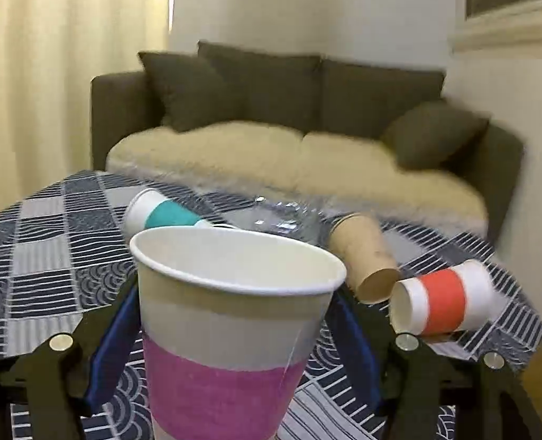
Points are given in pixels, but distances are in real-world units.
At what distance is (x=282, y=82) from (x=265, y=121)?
181 mm

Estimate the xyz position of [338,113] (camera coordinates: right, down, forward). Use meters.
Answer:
(0.283, -0.426, 1.257)

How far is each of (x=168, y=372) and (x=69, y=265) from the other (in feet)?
0.981

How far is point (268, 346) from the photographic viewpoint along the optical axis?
8.4 centimetres

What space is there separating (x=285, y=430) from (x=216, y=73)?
1.224 m

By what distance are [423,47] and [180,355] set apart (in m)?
1.582

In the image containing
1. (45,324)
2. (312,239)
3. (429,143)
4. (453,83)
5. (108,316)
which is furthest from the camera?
(453,83)

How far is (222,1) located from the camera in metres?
1.284

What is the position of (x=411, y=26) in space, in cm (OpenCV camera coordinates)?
(67.3, -85.9, 118.9)

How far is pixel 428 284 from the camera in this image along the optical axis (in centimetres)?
27.2

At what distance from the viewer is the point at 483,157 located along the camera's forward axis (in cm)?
80.8

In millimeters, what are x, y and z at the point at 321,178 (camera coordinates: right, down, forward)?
(134, -109, 852)

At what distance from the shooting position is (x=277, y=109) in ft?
4.152

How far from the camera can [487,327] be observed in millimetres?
297

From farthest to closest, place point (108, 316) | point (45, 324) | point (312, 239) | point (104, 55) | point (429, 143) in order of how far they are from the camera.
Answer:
point (104, 55), point (429, 143), point (312, 239), point (45, 324), point (108, 316)

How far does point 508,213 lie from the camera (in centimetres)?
78.7

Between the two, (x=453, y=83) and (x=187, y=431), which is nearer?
(x=187, y=431)

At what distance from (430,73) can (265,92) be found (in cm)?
70.4

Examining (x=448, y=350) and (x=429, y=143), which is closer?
(x=448, y=350)

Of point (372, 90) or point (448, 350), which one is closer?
point (448, 350)

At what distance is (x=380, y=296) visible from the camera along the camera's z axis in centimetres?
32.3

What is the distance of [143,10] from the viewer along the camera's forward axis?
124.4 centimetres

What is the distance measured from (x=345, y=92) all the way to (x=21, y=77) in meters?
1.191
